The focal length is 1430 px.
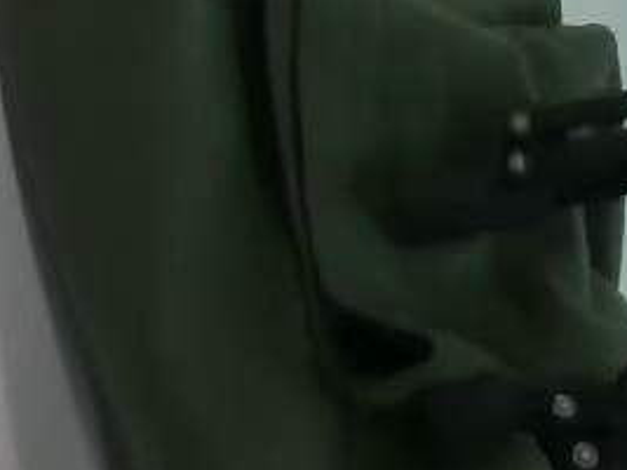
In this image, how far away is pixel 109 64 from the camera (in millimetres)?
273

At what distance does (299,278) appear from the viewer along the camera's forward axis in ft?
0.97

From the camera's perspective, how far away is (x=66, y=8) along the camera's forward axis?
0.893 feet

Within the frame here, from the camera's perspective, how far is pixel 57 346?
27.1 cm

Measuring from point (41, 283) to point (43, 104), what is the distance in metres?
0.03

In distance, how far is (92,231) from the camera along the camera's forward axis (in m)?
0.27

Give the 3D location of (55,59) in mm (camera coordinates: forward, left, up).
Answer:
(270, 48, 33)

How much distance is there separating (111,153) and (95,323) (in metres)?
0.03

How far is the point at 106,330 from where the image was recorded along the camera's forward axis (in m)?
0.27

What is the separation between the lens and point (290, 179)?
29.9 centimetres

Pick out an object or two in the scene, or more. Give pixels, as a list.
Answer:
- shirt (261, 356)

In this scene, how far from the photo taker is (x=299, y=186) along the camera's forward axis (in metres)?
0.30

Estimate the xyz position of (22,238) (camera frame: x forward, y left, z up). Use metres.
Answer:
(0.267, 0.052, 0.000)
